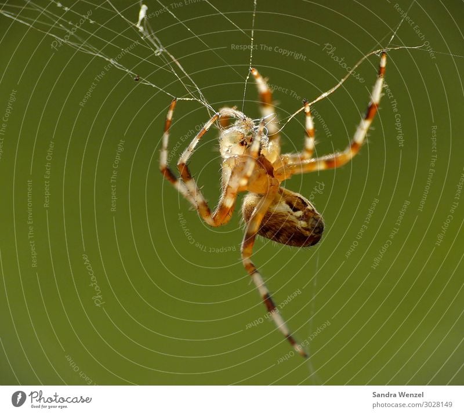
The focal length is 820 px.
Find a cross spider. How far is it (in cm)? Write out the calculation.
Location: (264, 179)
Opposite edges: (264, 79), (278, 327)
Span in pixels = sqrt((278 - 264)**2 + (327 - 79)**2) = 248 px
Physical span ~ 2.5 cm
Distance = focal length * physical span / span in pixels = 820 * 2.5 / 248 = 8.3 cm
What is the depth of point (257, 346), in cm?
11.5
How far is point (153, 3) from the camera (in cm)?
10.4
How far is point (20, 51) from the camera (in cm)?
11.0
